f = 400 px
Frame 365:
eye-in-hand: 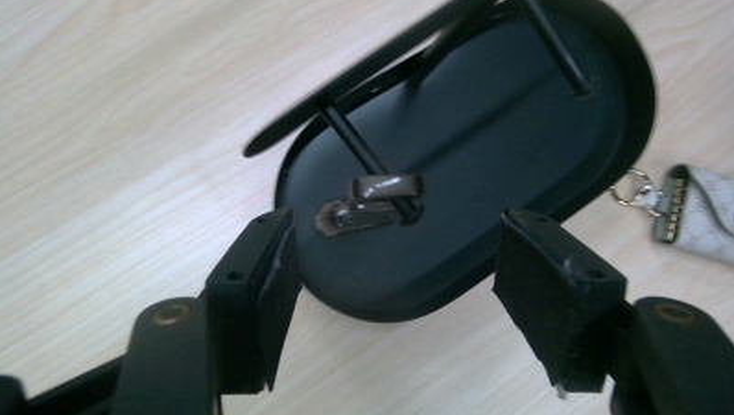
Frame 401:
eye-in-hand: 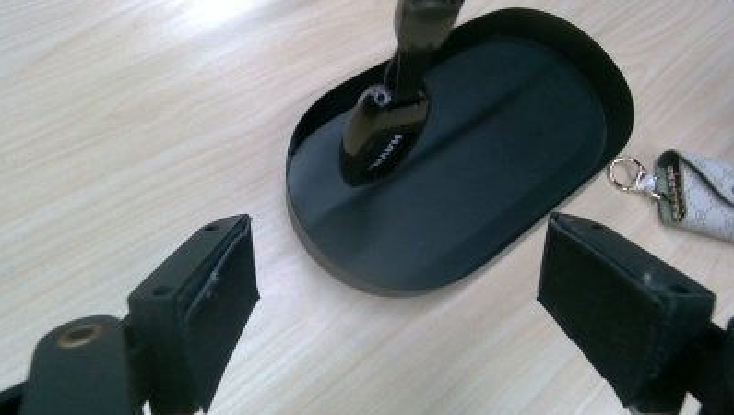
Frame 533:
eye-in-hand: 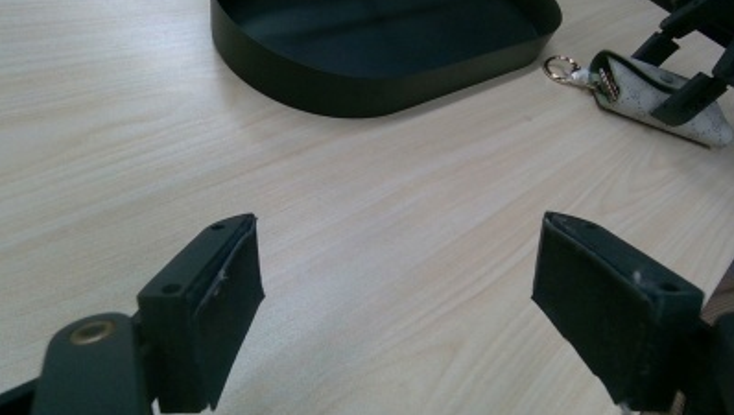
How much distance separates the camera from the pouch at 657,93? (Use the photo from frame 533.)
12.2 in
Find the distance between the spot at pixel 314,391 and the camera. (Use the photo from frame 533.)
5.7 in
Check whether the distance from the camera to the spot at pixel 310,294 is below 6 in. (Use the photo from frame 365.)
no
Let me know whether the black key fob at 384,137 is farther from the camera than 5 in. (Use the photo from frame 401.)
yes
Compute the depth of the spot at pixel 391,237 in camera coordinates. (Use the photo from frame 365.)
11.4 in
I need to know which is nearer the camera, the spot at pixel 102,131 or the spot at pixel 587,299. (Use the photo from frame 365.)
the spot at pixel 587,299
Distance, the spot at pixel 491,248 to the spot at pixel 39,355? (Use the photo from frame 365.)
12.6 in
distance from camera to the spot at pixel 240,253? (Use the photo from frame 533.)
3.3 in
